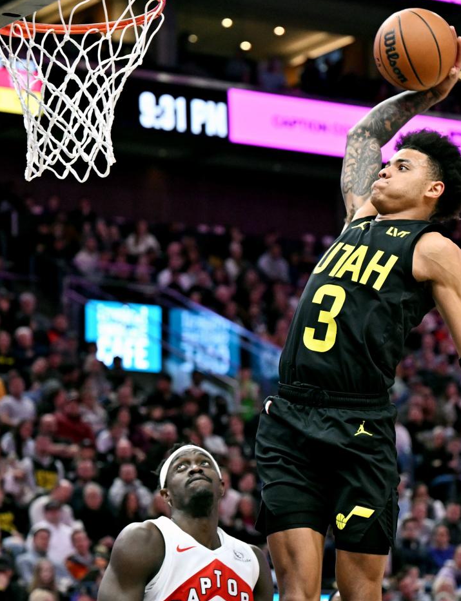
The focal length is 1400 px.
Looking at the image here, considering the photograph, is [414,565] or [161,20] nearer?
[161,20]

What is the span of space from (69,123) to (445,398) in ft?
42.7

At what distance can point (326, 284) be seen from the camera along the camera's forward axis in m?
4.94

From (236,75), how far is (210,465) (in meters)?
18.5

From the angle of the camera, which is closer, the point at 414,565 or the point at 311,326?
the point at 311,326

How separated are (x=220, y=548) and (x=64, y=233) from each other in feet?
44.9

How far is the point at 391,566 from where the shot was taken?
14025mm

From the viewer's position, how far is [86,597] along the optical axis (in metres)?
10.7

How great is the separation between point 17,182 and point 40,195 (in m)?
0.48

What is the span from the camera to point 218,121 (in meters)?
22.0

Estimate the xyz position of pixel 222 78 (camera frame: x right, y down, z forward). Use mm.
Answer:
(-143, -3799, 23968)

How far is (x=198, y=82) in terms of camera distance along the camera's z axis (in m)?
22.0

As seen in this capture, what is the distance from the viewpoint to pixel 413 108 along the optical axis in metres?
5.63

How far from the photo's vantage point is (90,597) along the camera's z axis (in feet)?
35.7

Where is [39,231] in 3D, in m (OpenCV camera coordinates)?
(-2.56, -0.92, 18.84)

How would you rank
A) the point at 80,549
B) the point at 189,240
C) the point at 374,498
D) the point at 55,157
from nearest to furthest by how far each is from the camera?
the point at 374,498, the point at 55,157, the point at 80,549, the point at 189,240

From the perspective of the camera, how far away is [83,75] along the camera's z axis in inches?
323

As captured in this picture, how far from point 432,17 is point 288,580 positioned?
2230 mm

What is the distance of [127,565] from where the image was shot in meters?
5.44

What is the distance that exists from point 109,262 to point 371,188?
44.6ft

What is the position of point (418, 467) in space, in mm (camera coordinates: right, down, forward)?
(2291, 2043, 17019)

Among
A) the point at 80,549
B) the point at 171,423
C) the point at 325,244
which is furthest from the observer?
the point at 325,244

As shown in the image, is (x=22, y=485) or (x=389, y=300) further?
(x=22, y=485)
